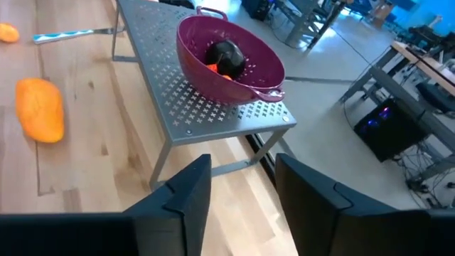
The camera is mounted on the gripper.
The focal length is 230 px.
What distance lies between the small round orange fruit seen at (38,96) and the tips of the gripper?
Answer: Distance is 34.3 centimeters.
